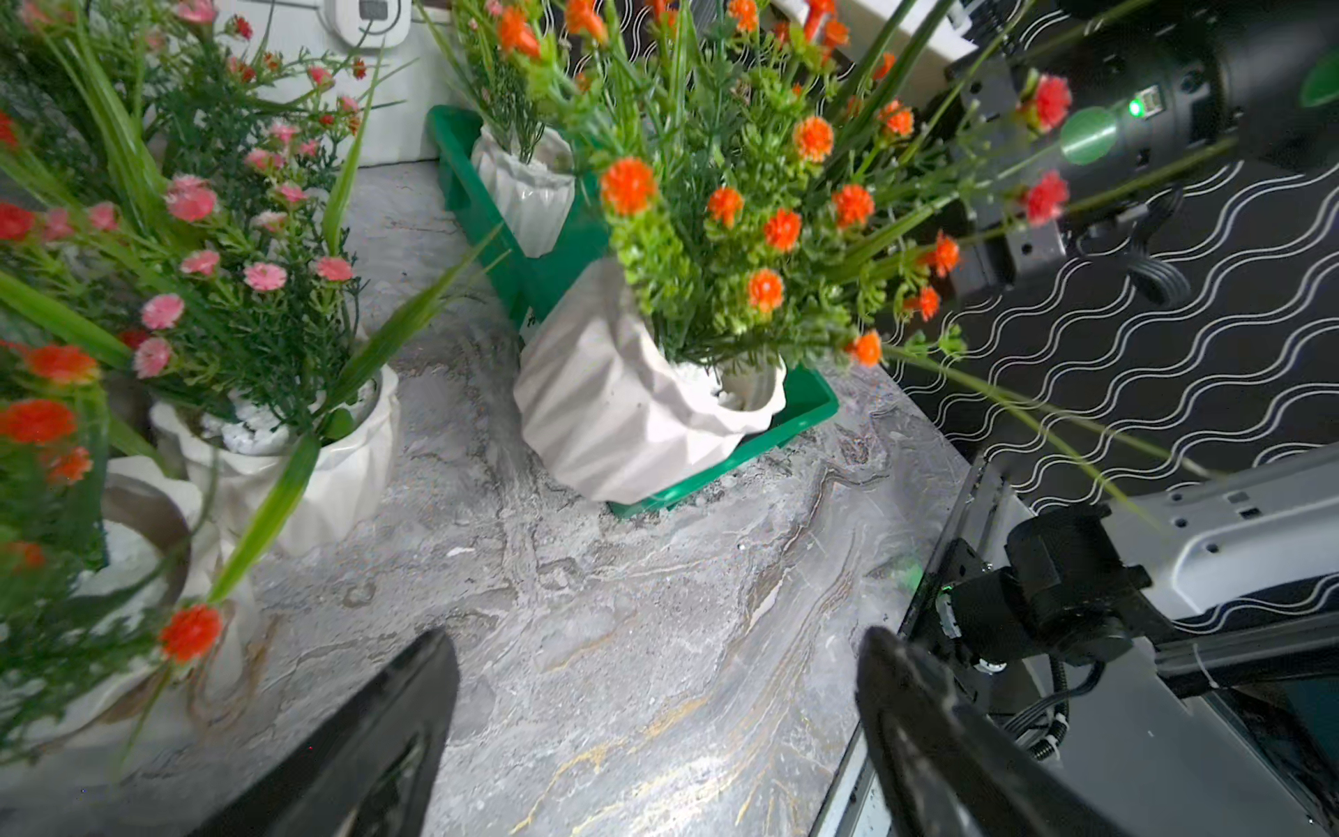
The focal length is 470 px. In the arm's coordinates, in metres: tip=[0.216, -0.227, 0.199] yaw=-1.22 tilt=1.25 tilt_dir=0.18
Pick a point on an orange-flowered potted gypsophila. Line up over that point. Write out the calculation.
Orange-flowered potted gypsophila: pixel (616, 413)
Spot straight below the gripper: (473, 769)
Gap right in the picture ~ -0.002 m
Gap up in the picture ~ 0.086 m
Picture right, in the arm's axes = (cos(yaw), sin(yaw)) = (cos(-1.22), sin(-1.22)) = (0.344, -0.939)
Picture up, in the arm's axes = (-sin(yaw), cos(yaw)) = (0.939, 0.344)
Move = gap right * picture right + gap up * picture up = -0.002 * (0.344, -0.939) + 0.086 * (0.939, 0.344) = (0.080, 0.031) m
New position = tip + move = (0.216, -0.227) + (0.080, 0.031) = (0.296, -0.196) m
Length of the move = sqrt(0.080**2 + 0.031**2) = 0.086 m
Lined up to begin with (within 0.02 m)? 0.086 >= 0.02, so no
